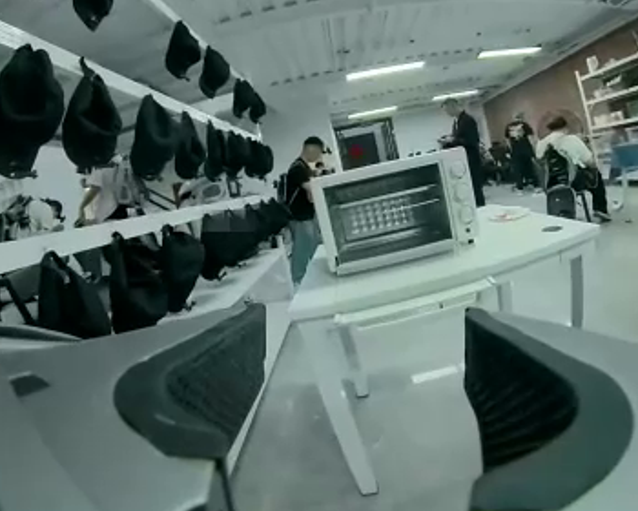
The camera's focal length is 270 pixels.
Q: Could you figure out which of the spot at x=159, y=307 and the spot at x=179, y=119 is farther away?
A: spot at x=179, y=119
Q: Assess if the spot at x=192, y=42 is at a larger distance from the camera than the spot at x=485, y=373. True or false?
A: true
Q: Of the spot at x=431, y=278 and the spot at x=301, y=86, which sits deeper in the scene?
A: spot at x=301, y=86
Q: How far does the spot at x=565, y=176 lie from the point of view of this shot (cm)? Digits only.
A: 190.8
